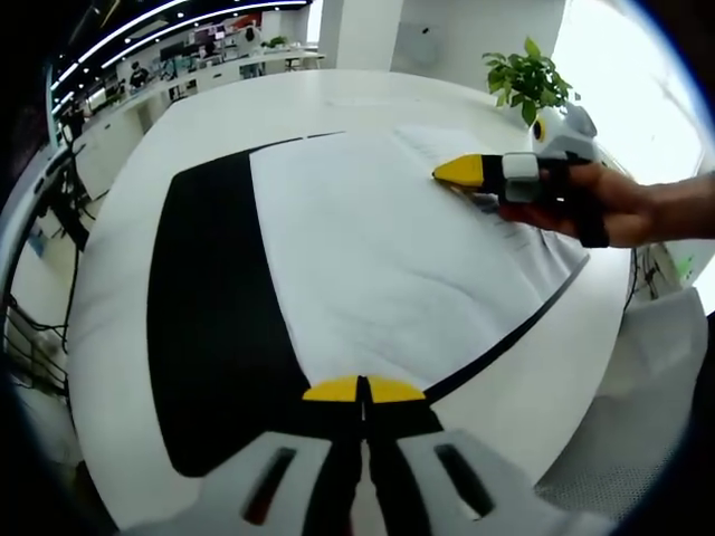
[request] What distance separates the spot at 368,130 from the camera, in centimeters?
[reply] approximately 28.9 cm
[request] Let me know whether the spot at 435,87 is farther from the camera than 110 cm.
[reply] no
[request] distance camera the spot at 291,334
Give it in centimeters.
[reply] approximately 13.1 cm
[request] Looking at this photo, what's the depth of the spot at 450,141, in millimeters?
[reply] approximately 304 mm
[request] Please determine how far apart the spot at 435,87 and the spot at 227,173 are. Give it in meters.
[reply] approximately 0.881 m
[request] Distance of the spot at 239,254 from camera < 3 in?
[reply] no
